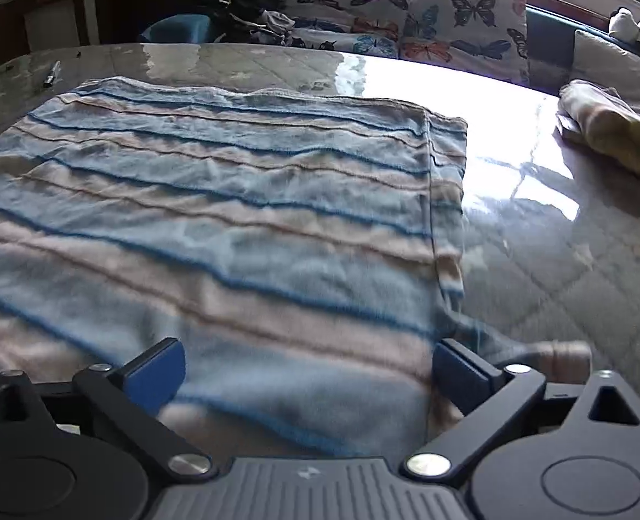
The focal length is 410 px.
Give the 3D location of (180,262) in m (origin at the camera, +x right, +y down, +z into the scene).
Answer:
(-0.071, 0.001, 0.199)

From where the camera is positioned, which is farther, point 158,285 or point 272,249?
point 272,249

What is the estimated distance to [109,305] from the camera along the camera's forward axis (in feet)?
0.570

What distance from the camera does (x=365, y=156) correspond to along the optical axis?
282 millimetres

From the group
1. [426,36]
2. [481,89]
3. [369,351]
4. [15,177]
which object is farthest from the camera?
[426,36]

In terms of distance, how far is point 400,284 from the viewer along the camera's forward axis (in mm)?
192

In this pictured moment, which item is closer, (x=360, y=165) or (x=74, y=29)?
(x=360, y=165)

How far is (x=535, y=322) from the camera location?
187 mm

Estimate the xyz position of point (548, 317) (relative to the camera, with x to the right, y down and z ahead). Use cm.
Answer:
(11.9, 3.1, 18.9)

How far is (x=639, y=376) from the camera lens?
159 millimetres

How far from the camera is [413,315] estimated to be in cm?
17.7

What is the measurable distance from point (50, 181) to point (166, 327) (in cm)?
18.5

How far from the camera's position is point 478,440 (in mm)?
63

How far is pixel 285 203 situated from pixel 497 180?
0.163 meters

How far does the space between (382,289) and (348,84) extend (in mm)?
308

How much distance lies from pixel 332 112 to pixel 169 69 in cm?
25.6

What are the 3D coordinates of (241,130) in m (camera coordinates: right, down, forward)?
(-0.064, -0.106, 0.319)

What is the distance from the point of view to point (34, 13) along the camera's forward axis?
2.055 meters

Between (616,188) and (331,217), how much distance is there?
0.278m

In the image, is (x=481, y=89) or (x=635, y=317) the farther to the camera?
(x=481, y=89)

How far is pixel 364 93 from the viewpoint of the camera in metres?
0.395

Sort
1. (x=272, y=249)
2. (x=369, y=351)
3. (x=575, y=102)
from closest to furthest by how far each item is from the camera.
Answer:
(x=369, y=351) → (x=272, y=249) → (x=575, y=102)

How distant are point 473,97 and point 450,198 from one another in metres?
0.250
